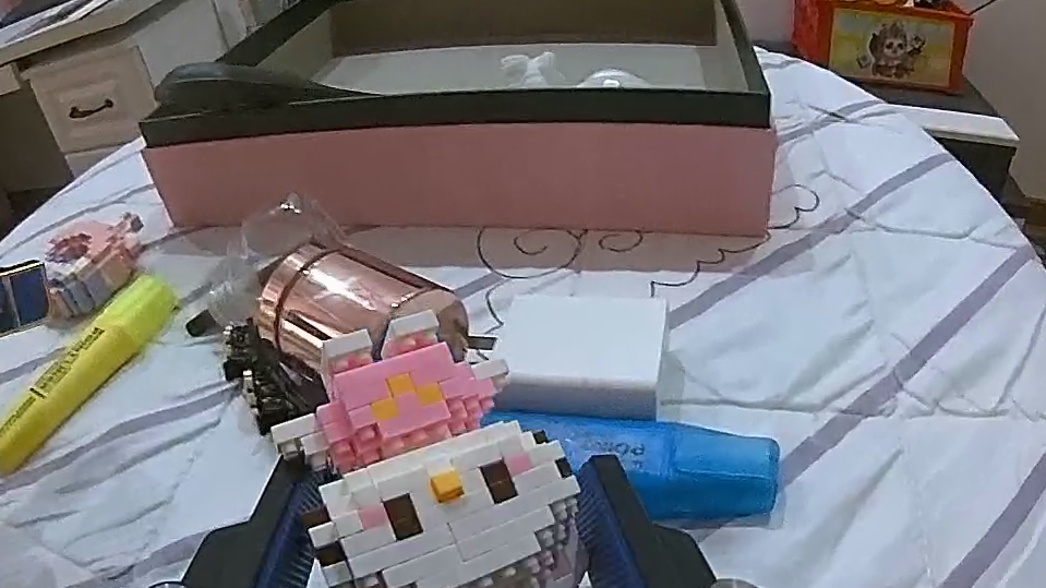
Viewed upside down, would the white charger block near 588,356 look lower in the photo than the blue tube?
Answer: yes
Pulling the blue tube to centre it in the picture: is the leading edge its right or left side?
Answer: left
Suppose the photo fades out column by column, beginning on the right. Is the blue tube gone before the middle of the picture?
Answer: yes
